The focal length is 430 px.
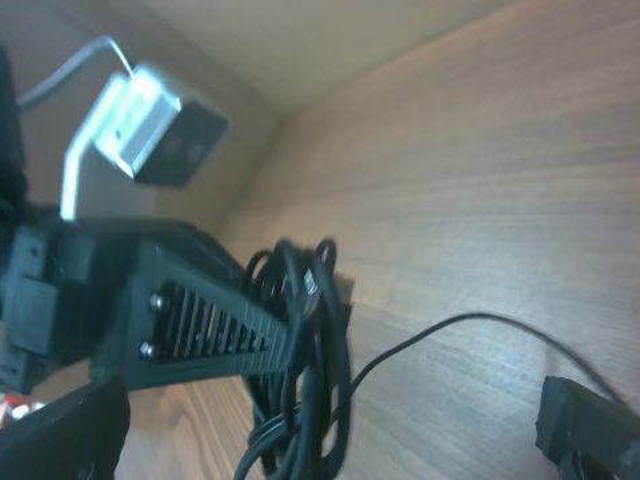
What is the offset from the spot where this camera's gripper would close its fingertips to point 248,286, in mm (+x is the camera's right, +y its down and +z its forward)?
(-35, -15, 94)

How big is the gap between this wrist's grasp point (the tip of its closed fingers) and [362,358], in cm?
30.4

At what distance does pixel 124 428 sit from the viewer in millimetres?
94

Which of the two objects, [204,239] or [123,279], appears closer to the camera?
[123,279]

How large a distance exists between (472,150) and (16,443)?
1.326 feet

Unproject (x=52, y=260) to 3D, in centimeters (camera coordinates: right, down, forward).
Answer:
(-9.5, 0.7, 15.8)

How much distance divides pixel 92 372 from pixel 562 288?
0.262 m

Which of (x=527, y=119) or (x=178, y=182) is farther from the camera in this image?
(x=527, y=119)

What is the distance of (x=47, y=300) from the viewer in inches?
6.20

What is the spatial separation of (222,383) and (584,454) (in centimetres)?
56.8

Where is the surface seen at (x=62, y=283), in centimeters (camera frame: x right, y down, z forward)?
(-9.2, 1.5, 15.8)

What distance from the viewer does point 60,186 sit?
2.749ft

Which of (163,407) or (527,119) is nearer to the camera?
(527,119)

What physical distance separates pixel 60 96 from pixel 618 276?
0.938 meters

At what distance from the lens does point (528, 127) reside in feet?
1.175

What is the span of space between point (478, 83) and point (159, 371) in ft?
1.379

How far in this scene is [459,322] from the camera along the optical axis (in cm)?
31.9

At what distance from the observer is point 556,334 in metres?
0.255

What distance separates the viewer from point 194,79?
946mm

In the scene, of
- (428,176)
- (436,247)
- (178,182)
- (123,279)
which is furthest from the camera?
(428,176)

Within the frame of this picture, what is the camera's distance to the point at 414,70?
585 mm

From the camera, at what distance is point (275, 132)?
1.002 m

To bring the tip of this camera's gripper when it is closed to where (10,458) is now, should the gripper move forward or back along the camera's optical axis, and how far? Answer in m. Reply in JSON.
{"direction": "back", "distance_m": 0.032}

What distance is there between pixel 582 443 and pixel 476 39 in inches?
20.27

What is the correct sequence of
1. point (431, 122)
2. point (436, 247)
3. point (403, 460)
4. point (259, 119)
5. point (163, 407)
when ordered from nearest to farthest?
1. point (403, 460)
2. point (436, 247)
3. point (431, 122)
4. point (163, 407)
5. point (259, 119)

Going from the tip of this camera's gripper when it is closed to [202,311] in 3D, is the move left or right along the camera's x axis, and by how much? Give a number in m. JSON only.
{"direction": "left", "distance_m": 0.053}

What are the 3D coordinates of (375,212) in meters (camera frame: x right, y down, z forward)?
(0.064, -0.031, 0.491)
